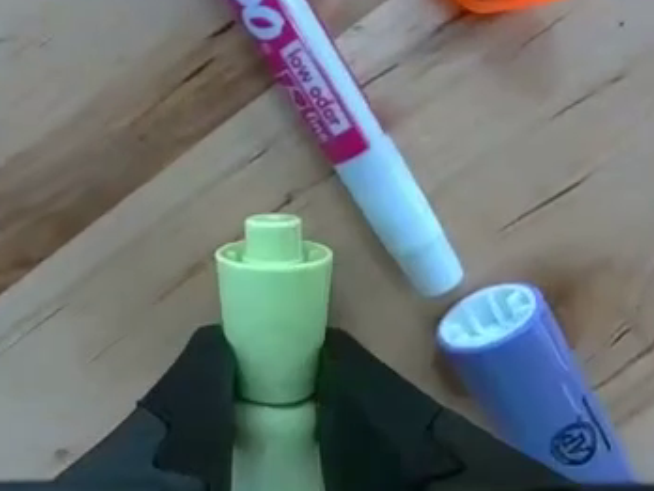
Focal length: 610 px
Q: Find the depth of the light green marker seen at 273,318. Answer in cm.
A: 9
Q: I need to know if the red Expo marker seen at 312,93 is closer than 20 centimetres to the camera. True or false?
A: true
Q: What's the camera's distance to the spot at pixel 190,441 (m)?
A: 0.06
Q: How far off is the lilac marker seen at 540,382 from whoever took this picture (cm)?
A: 10
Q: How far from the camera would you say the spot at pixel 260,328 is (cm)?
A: 9
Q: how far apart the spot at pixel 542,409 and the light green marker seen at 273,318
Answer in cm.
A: 5
